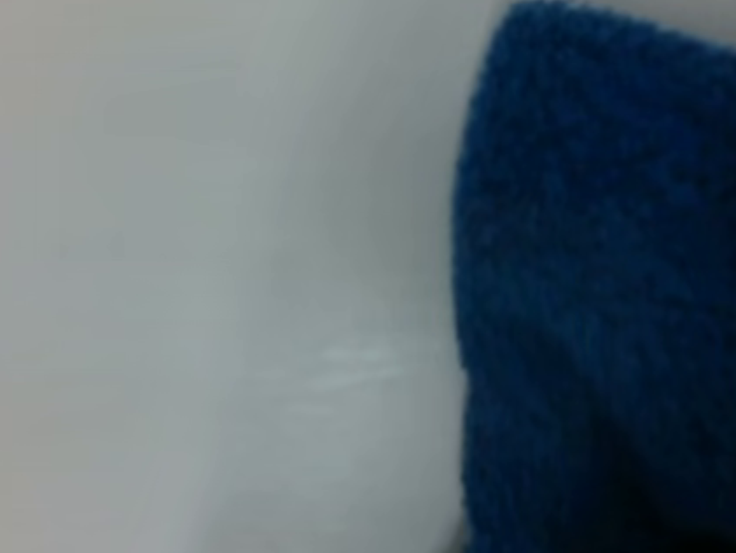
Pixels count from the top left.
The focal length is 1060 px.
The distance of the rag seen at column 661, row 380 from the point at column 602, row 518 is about 1.8 cm.
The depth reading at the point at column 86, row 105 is 12.8 cm.
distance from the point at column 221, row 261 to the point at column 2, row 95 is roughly 3.3 cm
